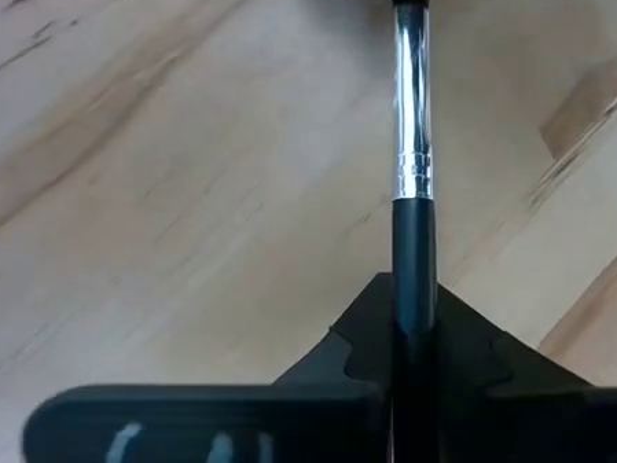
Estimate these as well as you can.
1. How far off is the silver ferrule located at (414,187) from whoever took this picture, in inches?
3.5
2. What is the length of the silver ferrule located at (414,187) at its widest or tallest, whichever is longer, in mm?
40
